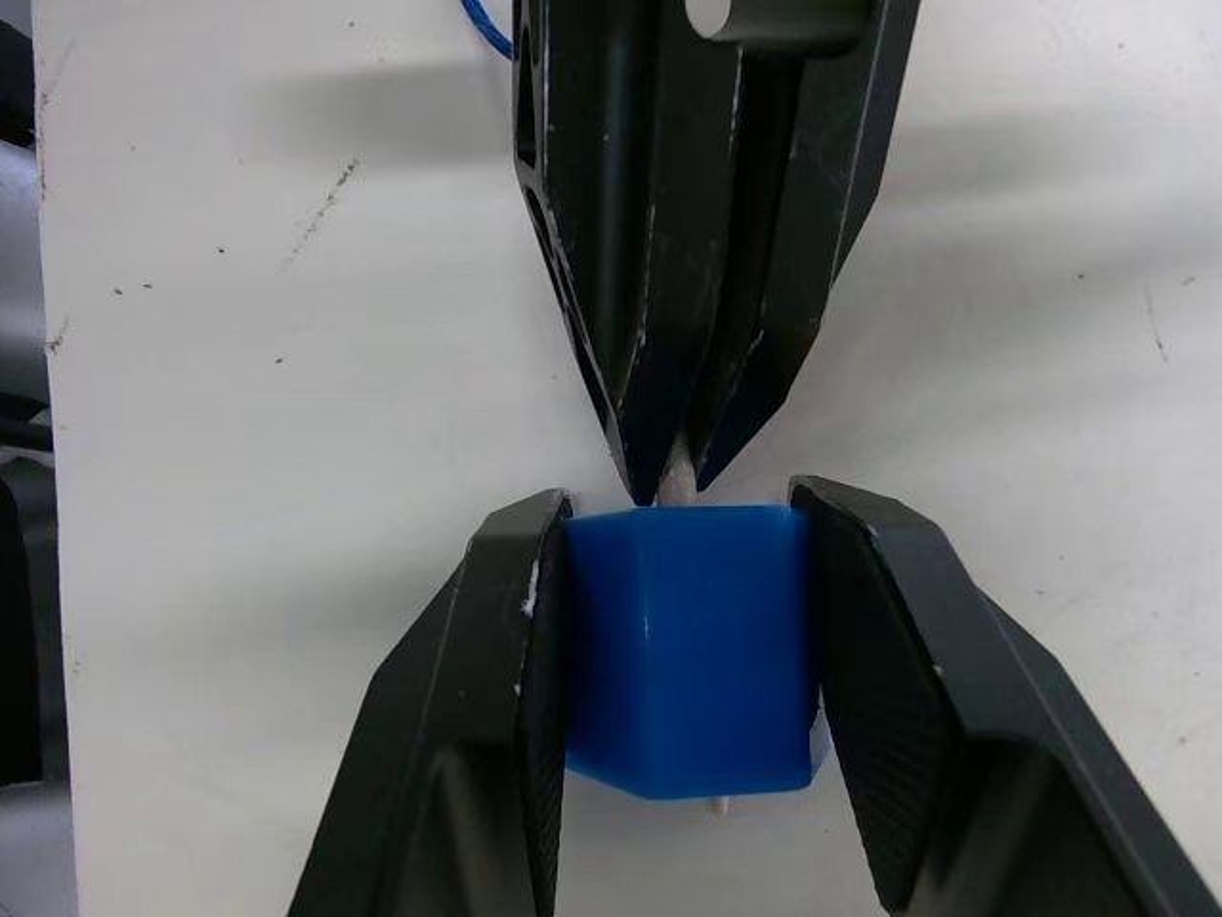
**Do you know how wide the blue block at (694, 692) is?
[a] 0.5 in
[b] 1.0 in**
[b]

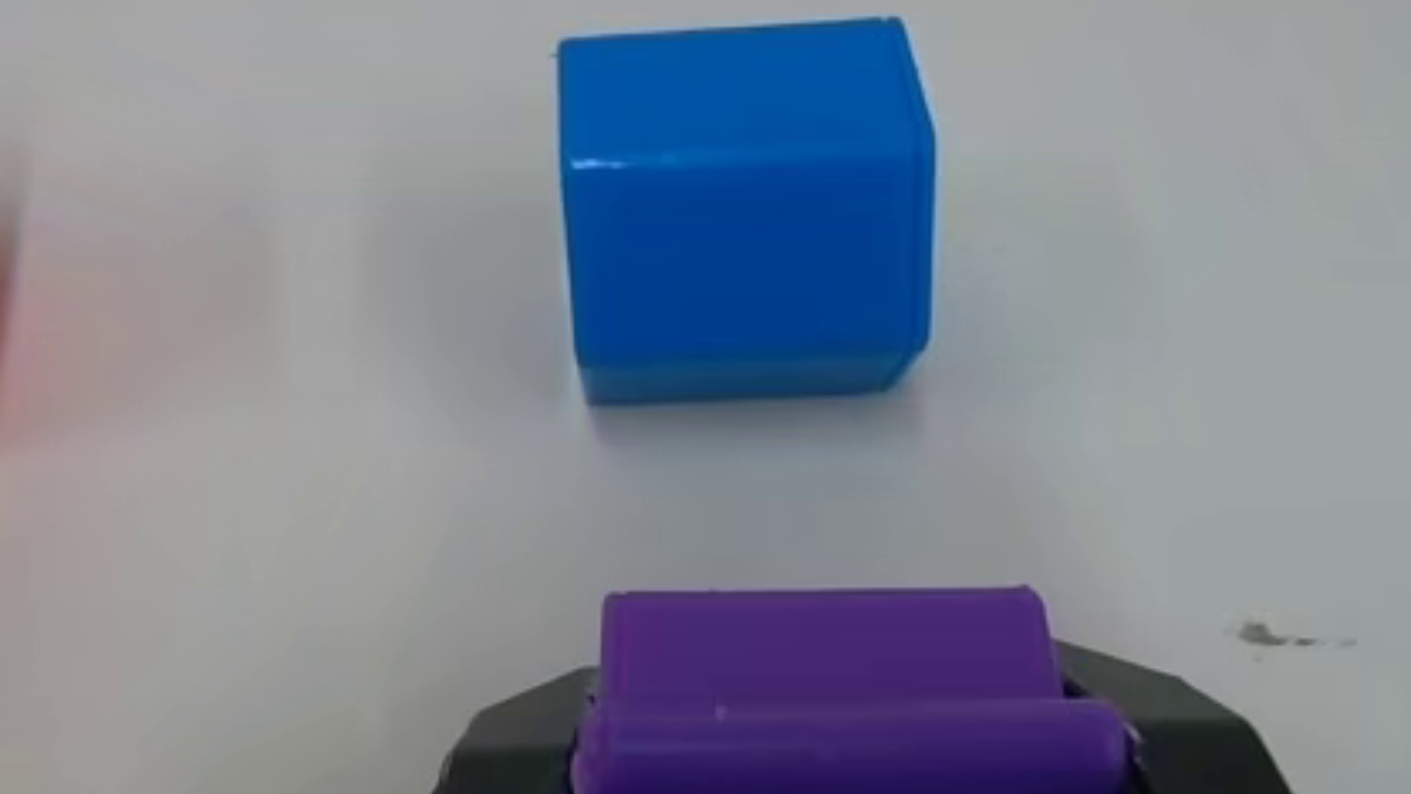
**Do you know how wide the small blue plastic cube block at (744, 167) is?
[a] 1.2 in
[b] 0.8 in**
[a]

